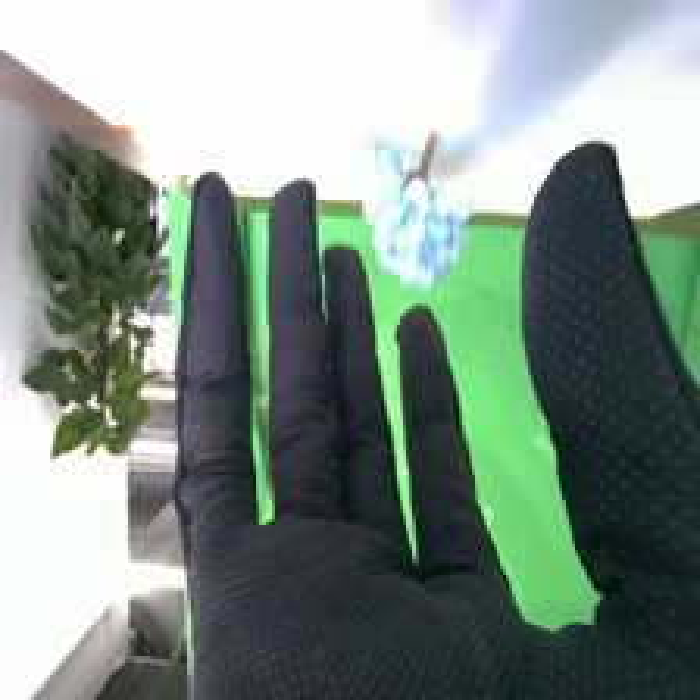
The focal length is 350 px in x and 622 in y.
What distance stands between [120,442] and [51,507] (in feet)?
1.698

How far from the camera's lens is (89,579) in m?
2.916

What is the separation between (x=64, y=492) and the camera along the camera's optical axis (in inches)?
102.73

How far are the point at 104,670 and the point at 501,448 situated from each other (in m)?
3.660

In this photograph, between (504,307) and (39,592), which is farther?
(39,592)

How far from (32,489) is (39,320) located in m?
0.648

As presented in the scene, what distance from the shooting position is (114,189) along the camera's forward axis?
234.9 cm

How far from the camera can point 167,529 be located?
4130 millimetres

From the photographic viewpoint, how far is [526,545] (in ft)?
3.830

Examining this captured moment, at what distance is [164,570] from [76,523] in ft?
2.985

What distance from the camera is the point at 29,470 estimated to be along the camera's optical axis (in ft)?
7.657

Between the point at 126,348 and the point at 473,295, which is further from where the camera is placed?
the point at 126,348

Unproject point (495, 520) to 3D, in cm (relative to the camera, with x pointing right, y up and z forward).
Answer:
(46.9, -32.1, 116.2)

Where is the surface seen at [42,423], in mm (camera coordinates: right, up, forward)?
(-2129, -292, 2394)

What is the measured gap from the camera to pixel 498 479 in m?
1.151

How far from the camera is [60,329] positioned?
2.326 meters

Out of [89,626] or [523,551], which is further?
[89,626]

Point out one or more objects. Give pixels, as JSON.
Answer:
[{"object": "pale blue flower", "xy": [417, 235]}]
